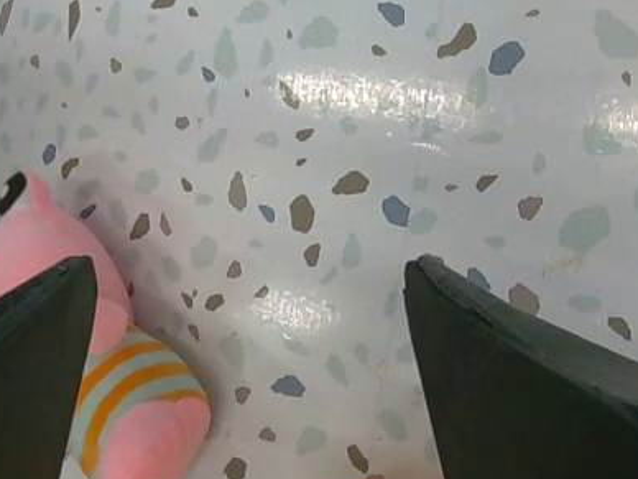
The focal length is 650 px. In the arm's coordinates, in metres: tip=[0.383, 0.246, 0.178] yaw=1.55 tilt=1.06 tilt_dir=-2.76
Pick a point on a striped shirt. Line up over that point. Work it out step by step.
Striped shirt: pixel (143, 371)
Spot straight below the gripper: (463, 250)
Offset right in the image ~ -0.145 m
Offset up in the image ~ -0.061 m
Image right, in the arm's axes = (cos(yaw), sin(yaw)) = (cos(1.55), sin(1.55)) = (0.021, 1.000)
Image up, in the arm's axes = (-sin(yaw), cos(yaw)) = (-1.000, 0.021)
Move = offset right * image right + offset up * image up = -0.145 * (0.021, 1.000) + (-0.061) * (-1.000, 0.021) = (0.058, -0.146) m
Goal = tip + move = (0.383, 0.246) + (0.058, -0.146) = (0.441, 0.100) m
Length of the move = sqrt(0.058**2 + (-0.146)**2) = 0.157 m
Already lined up (within 0.02 m)? 0.157 >= 0.02, so no
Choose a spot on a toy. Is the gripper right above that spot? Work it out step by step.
Toy: pixel (143, 412)
Spot straight below the gripper: (463, 250)
Offset right in the image ~ -0.132 m
Offset up in the image ~ -0.077 m
Image right, in the arm's axes = (cos(yaw), sin(yaw)) = (cos(1.55), sin(1.55)) = (0.021, 1.000)
Image up, in the arm's axes = (-sin(yaw), cos(yaw)) = (-1.000, 0.021)
Move = offset right * image right + offset up * image up = -0.132 * (0.021, 1.000) + (-0.077) * (-1.000, 0.021) = (0.074, -0.134) m
Goal = tip + move = (0.383, 0.246) + (0.074, -0.134) = (0.457, 0.112) m
Length of the move = sqrt(0.074**2 + (-0.134)**2) = 0.153 m
Lined up (within 0.02 m)? 0.153 >= 0.02, so no
